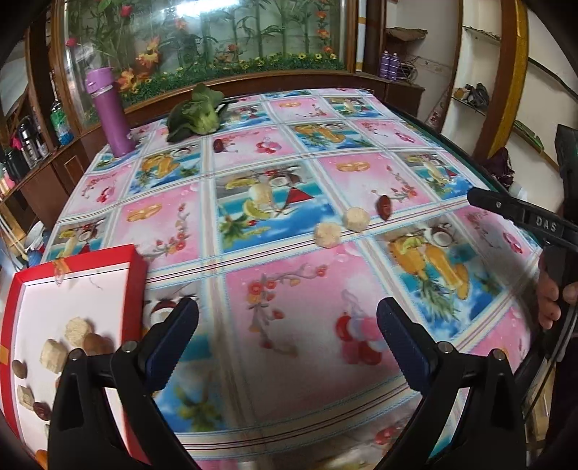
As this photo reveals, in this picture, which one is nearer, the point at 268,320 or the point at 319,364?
the point at 319,364

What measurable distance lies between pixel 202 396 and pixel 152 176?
316mm

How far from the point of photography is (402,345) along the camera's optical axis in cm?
7.5

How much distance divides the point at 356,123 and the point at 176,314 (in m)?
0.470

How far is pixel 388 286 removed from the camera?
0.174 meters

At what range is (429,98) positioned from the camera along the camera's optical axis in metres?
1.167

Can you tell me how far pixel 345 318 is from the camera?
15.8 centimetres

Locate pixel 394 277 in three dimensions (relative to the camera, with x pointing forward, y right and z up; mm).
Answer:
(180, 96, -35)

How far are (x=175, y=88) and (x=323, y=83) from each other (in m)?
0.892

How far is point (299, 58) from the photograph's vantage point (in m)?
1.046

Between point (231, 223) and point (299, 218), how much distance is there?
71 mm

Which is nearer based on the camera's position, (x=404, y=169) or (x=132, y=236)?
(x=132, y=236)

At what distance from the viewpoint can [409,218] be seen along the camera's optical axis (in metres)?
0.228

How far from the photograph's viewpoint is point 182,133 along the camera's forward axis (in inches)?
14.43

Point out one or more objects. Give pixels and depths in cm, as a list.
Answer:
- red box (133,268): 15.6 cm
- tablecloth (289,289): 17.6 cm

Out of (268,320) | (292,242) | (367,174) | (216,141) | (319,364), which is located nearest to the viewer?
(319,364)

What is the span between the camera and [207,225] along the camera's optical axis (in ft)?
0.736

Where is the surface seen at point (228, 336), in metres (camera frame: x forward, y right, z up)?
(0.150, -0.043, -0.073)
